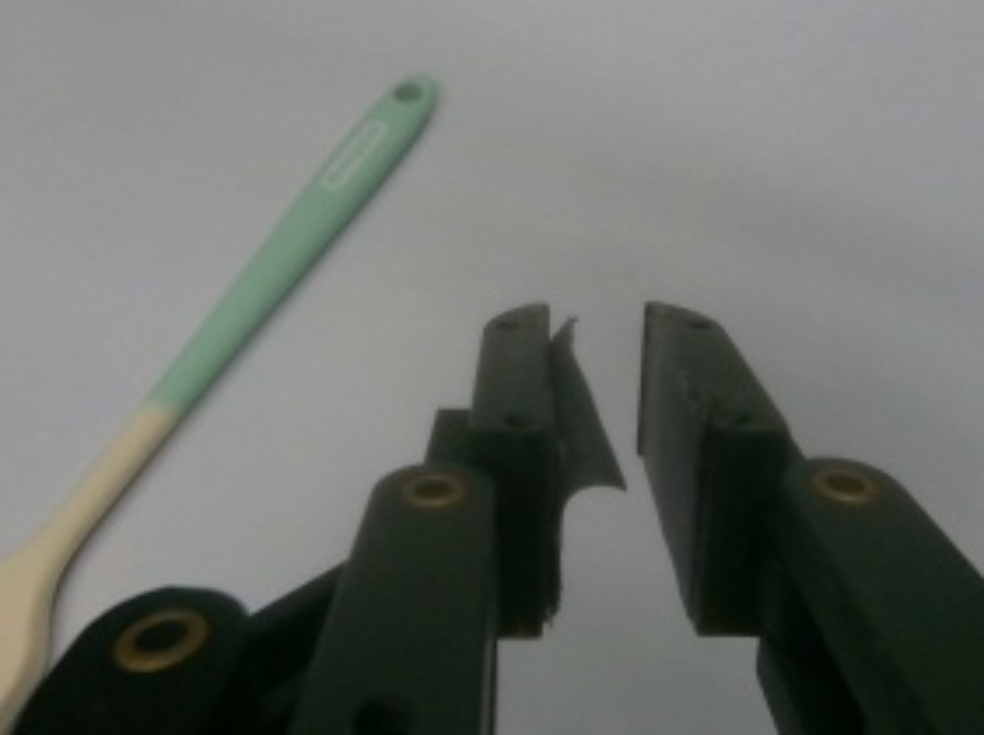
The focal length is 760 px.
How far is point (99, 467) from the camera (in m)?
0.17
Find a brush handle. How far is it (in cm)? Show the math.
Pixel: (372, 148)
Opposite edges: (48, 558), (427, 77)
Apparent size = √((427 − 48)² + (558 − 77)²) = 612 px
True size ≈ 15.0 cm
Depth = focal length × true size / apparent size = 760 × 15.0 / 612 = 18.6 cm
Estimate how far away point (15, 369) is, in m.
0.19
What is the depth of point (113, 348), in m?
0.19
